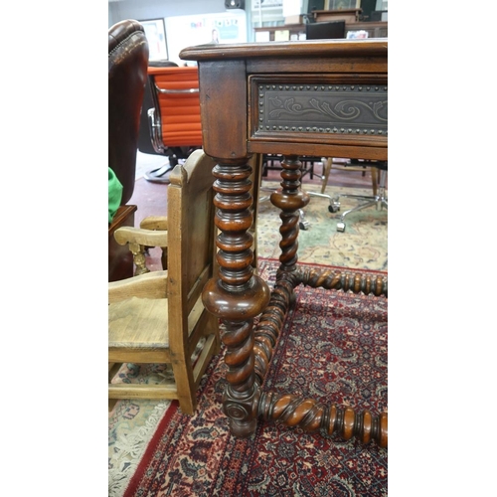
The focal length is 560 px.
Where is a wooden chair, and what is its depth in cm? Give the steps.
Pixel: (168, 293)
Edge pixels: (148, 397), (196, 150)
Size in the image = √((196 - 148)² + (397 - 150)²) = 252 px
Real size ≈ 63.5 cm
Depth = focal length · real size / size in the image = 560 · 63.5 / 252 = 141.1 cm
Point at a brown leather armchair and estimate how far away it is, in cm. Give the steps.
Pixel: (124, 127)
Edge pixels: (118, 278), (128, 20)
Size in the image = √((128 - 118)² + (278 - 20)²) = 258 px
Real size ≈ 86.9 cm
Depth = focal length · real size / size in the image = 560 · 86.9 / 258 = 188.6 cm
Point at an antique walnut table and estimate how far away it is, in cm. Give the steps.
Pixel: (290, 128)
Edge pixels: (275, 420), (290, 42)
Size in the image = √((290 - 275)² + (420 - 42)²) = 378 px
Real size ≈ 76.6 cm
Depth = focal length · real size / size in the image = 560 · 76.6 / 378 = 113.5 cm
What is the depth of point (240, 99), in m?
1.108
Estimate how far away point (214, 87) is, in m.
1.111
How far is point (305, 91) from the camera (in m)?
1.087
